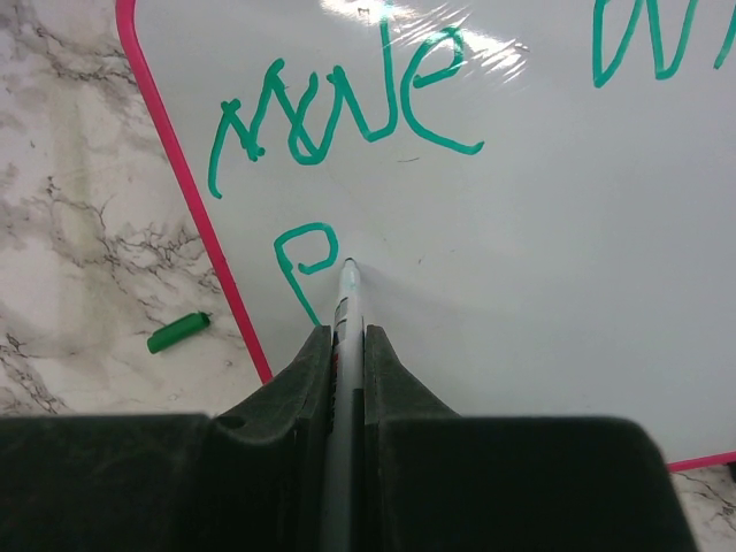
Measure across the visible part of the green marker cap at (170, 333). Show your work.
True size ≈ 4.3 cm
Opposite edges: (147, 346), (206, 316)
Size in the image = √((206 − 147)² + (346 − 316)²) = 66 px
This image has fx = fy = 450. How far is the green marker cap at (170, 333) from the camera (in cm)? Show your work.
Distance = focal length × true size / size in the image = 450 × 4.3 / 66 = 29.3 cm
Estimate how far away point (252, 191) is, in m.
0.17
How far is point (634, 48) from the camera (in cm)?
15.2
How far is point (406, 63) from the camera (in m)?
0.15
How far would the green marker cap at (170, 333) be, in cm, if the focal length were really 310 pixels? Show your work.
Distance = focal length × true size / size in the image = 310 × 4.3 / 66 = 20.2 cm
